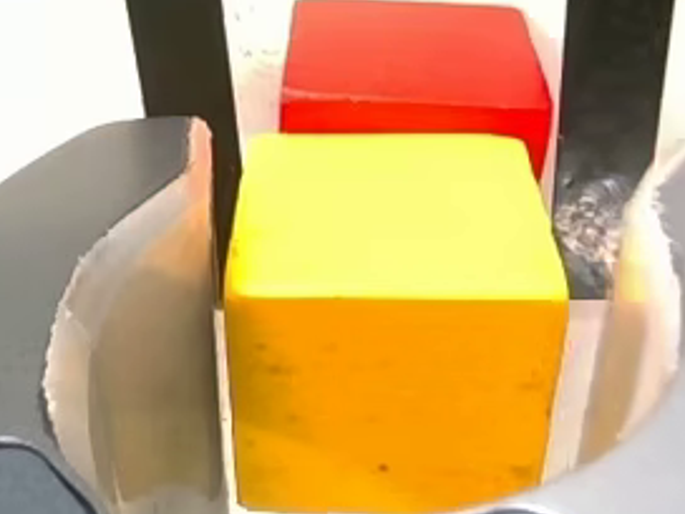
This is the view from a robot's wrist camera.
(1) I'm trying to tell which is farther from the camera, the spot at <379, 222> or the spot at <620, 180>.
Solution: the spot at <620, 180>
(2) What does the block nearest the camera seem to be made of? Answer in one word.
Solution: Wood
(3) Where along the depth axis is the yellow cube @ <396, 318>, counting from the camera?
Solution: 11.5 cm
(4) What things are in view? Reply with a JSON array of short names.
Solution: ["yellow block", "red block", "gripper fingers", "black strips"]
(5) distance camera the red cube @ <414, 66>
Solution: 15.7 cm
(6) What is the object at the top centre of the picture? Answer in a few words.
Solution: A red block
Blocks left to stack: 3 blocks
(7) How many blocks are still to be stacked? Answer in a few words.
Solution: 3 blocks
